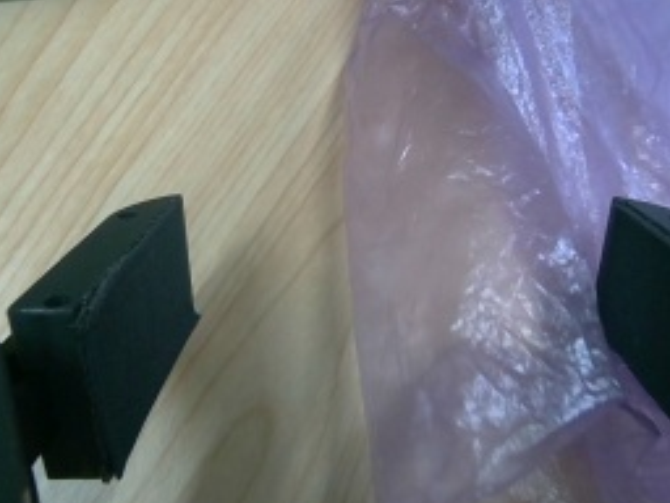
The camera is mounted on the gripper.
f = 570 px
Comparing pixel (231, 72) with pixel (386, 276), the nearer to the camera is pixel (386, 276).
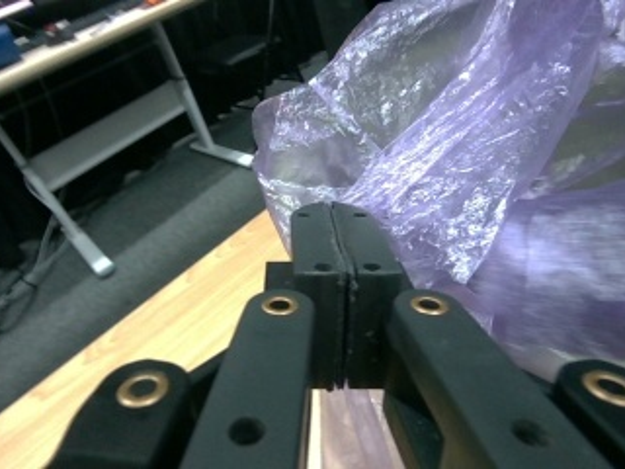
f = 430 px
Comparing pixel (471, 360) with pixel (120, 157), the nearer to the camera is pixel (471, 360).
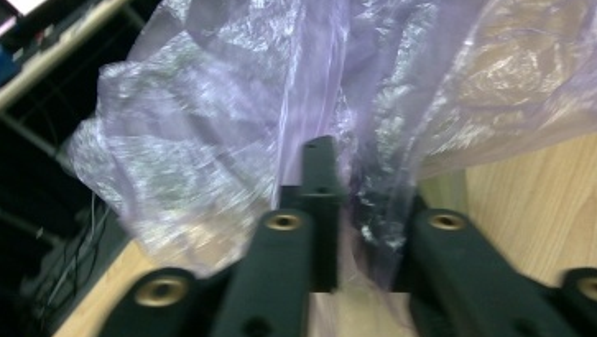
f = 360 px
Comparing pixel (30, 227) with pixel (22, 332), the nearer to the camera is pixel (22, 332).
